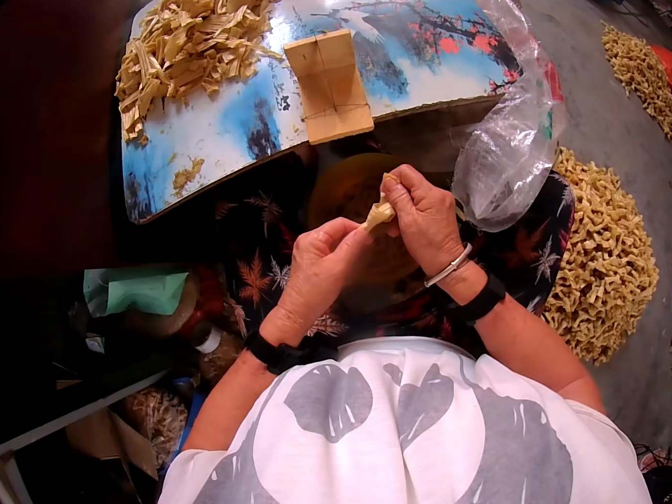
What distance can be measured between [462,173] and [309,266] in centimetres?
22.1

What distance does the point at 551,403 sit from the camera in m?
0.173

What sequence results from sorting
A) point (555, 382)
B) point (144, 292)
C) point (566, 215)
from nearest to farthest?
point (555, 382)
point (566, 215)
point (144, 292)

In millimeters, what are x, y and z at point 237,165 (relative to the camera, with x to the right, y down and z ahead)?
(-118, -108, 341)

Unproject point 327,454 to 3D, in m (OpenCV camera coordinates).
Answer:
(-0.007, 0.130, 0.163)

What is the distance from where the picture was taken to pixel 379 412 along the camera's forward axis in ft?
0.647

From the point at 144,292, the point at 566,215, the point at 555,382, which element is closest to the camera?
the point at 555,382

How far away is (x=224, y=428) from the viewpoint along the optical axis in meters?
0.258

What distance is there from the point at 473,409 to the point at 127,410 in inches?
28.55

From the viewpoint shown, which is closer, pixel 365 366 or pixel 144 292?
pixel 365 366

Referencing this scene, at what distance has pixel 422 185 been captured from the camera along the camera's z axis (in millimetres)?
292

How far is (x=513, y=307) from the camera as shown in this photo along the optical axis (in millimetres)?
267

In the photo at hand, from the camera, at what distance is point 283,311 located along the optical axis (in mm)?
296

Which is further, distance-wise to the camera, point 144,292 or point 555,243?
point 144,292

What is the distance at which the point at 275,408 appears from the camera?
0.720 feet

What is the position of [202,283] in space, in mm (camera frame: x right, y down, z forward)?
(-380, 79, 790)

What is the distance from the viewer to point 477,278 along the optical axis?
0.912 ft

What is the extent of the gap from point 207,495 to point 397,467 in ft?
0.504

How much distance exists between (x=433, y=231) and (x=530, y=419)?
19.1cm

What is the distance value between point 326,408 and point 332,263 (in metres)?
0.145

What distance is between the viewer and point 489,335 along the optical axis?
27.9cm

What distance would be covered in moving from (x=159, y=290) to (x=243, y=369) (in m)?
0.469
